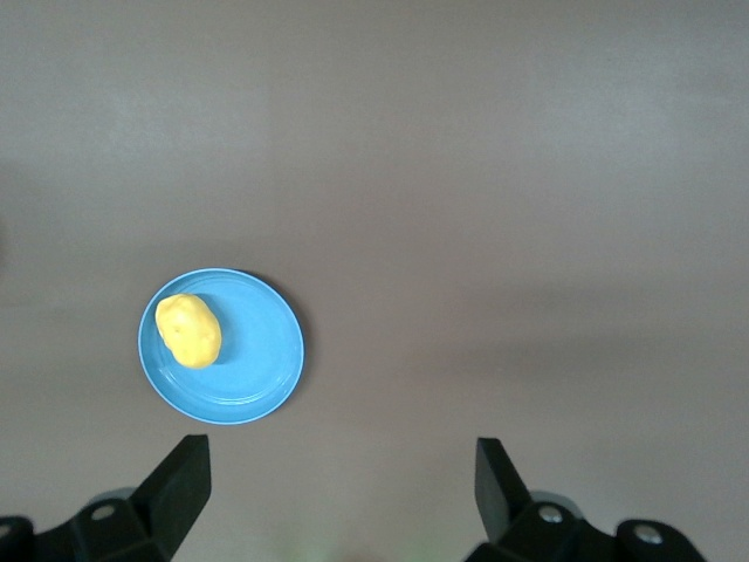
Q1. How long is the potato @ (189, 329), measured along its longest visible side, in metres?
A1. 0.090m

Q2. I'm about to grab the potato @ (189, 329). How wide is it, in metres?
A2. 0.063m

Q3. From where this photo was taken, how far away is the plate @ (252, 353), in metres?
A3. 0.564m

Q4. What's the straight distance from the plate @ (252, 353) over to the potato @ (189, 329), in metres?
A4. 0.087m

